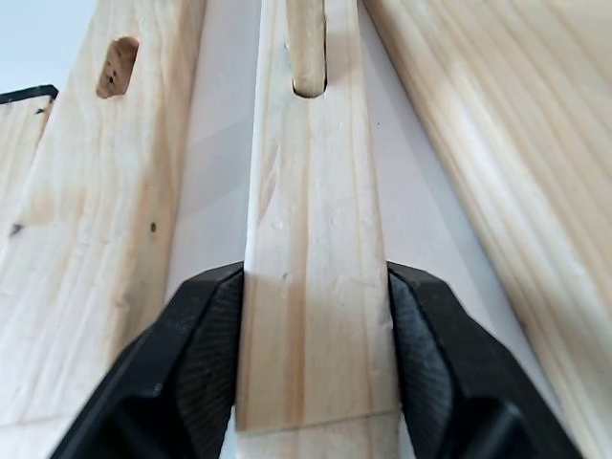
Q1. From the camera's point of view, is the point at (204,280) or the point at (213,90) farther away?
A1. the point at (213,90)

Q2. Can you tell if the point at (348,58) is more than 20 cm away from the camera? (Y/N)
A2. N

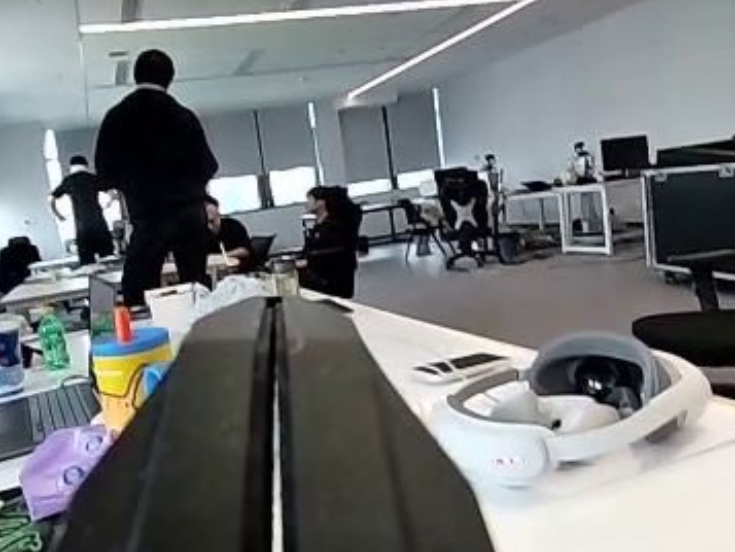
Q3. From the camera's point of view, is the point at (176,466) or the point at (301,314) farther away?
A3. the point at (301,314)

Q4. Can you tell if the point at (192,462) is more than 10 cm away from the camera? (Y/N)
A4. N

